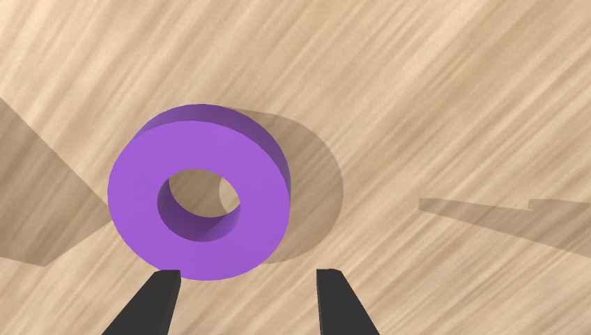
**Question:** From this vantage point, how far off is the surface at (45,19), in cm? A rough figure will do.
**Answer:** 19 centimetres

**Question:** Estimate how far from the lens the surface at (71,70) is. Answer in cm. A rough figure will do.
**Answer:** 19 centimetres

**Question:** In the actual world, the surface at (13,8) is how far from the surface at (403,54), in cm? A rough figure will do.
**Answer:** 14 centimetres

**Question:** the camera and the surface at (149,206) less than 40 centimetres apart?
**Answer:** yes

**Question:** The surface at (494,178) is less than 31 centimetres from camera, true?
**Answer:** yes

